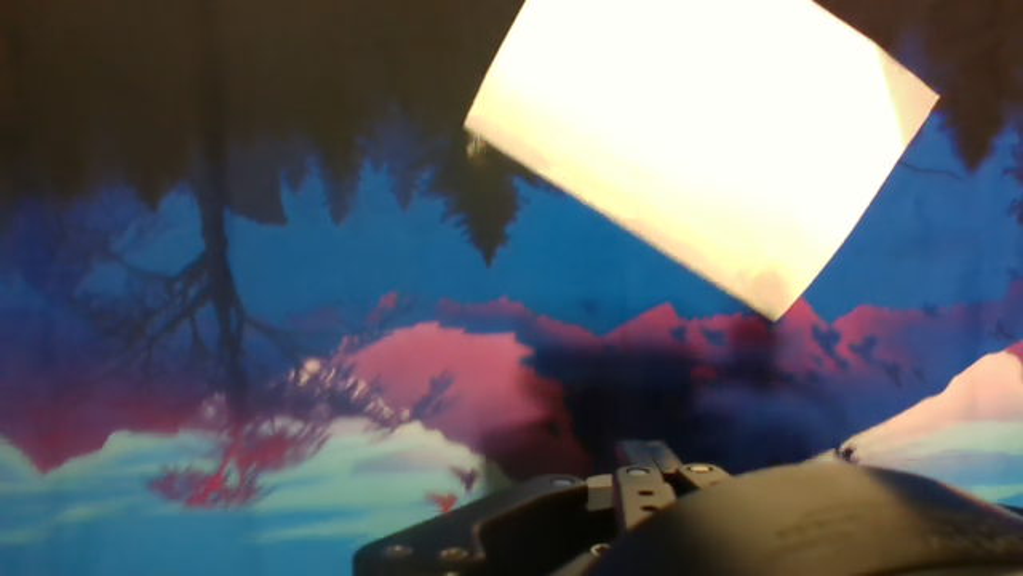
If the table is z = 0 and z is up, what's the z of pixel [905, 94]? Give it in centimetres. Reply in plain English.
Measured up from the table, pixel [905, 94] is at 3.7 centimeters.
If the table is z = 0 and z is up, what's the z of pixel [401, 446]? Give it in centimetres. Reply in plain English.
Measured up from the table, pixel [401, 446] is at 0.0 centimeters.
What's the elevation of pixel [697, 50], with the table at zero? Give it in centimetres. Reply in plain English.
Measured up from the table, pixel [697, 50] is at 1.5 centimeters.
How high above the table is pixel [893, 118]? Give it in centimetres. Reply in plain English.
Measured up from the table, pixel [893, 118] is at 3.2 centimeters.
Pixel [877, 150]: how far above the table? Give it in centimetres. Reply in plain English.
Measured up from the table, pixel [877, 150] is at 2.6 centimeters.
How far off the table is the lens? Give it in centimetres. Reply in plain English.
The camera is 42.0 centimeters above the table.
